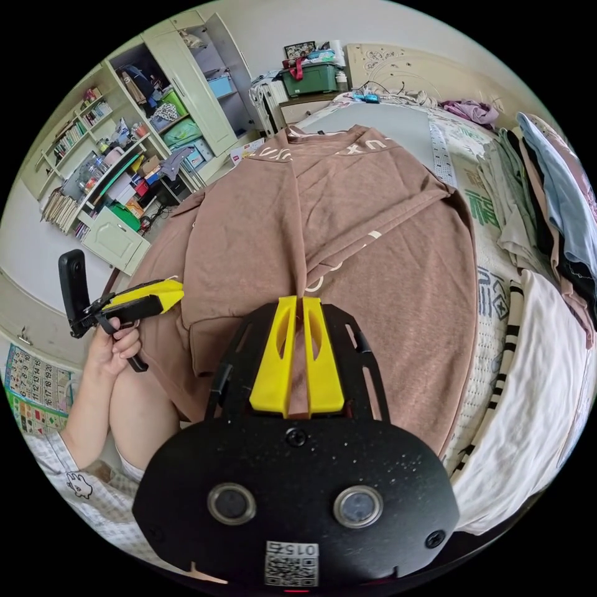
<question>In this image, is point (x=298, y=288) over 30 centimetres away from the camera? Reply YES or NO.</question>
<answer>NO</answer>
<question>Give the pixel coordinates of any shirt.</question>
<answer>(x=385, y=249)</answer>
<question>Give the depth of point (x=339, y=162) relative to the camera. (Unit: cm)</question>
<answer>roughly 30.1 centimetres</answer>
